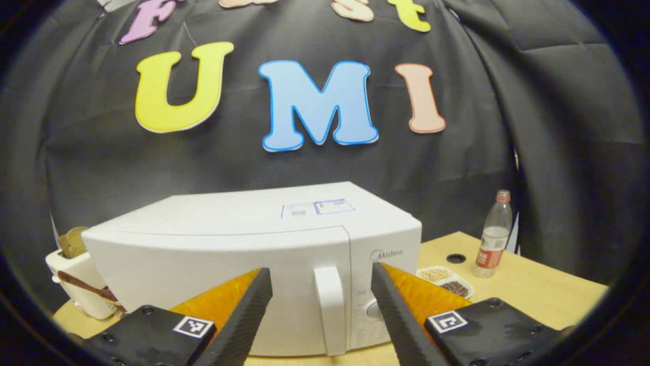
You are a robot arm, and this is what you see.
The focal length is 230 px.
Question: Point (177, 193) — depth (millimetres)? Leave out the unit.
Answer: 542

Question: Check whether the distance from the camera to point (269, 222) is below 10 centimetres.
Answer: No

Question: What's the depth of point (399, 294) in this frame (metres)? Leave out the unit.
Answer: 0.103

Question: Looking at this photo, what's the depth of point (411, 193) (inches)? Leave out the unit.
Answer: 27.4

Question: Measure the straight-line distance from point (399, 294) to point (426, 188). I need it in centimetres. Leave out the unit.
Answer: 67.5

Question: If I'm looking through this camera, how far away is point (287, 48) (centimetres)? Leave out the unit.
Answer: 60.1

